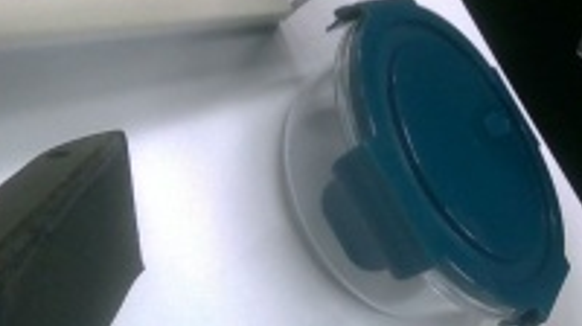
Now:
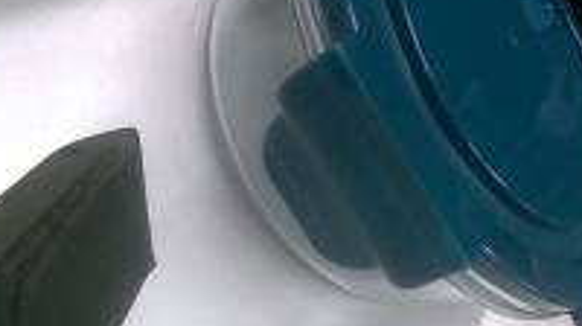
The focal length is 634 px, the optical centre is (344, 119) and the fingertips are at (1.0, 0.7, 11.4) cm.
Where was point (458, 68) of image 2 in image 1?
[438, 161]
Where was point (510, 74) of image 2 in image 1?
[474, 165]
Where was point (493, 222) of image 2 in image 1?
[458, 248]
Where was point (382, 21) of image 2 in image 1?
[390, 130]
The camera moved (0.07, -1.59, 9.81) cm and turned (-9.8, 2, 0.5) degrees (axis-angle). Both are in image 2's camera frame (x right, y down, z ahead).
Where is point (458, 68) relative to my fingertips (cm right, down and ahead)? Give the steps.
Match in image 1: (438, 161)
Lens distortion: small
With the camera's turn undone = (438, 161) rotated by (9.8, -2, -0.5) degrees = (416, 52)
Shift in x = 416 - 458 = -42 px
Pixels from centre = 416 - 344 = 72 px
Depth = (focal length * move right - pixels from centre * move ahead) / shift = (634 * 0.07 - 72 * 9.81) / (-42) = (44.38 - 706.32) / (-42) = -661.94 / (-42) = 15.8 cm
Right of the camera = (x - centre x) * depth / focal length = (458 - 344) * 15.8 / 634 = 2.8 cm
Down from the camera = (y - centre y) * depth / focal length = (68 - 119) * 15.8 / 634 = -1.3 cm
From the fingertips = (right, down, depth) - fingertips = (2.8, -1.3, 15.8) - (1.0, 0.7, 11.4) = (1.8, -2.0, 4.4) cm
Is that point where the fingertips would close? no
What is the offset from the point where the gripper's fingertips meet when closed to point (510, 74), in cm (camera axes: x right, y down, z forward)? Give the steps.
Match in image 1: (474, 165)
Lens distortion: small
With the camera's turn undone = (474, 165) rotated by (9.8, -2, -0.5) degrees = (451, 55)
Shift in x = 451 - 510 = -59 px
Pixels from centre = 451 - 344 = 107 px
Depth = (focal length * move right - pixels from centre * move ahead) / shift = (634 * 0.07 - 107 * 9.81) / (-59) = (44.38 - 1049.67) / (-59) = -1005.29 / (-59) = 17.0 cm
Right of the camera = (x - centre x) * depth / focal length = (510 - 344) * 17.0 / 634 = 4.5 cm
Down from the camera = (y - centre y) * depth / focal length = (74 - 119) * 17.0 / 634 = -1.2 cm
From the fingertips = (right, down, depth) - fingertips = (4.5, -1.2, 17.0) - (1.0, 0.7, 11.4) = (3.5, -1.9, 5.6) cm
Is that point where the fingertips would close? no
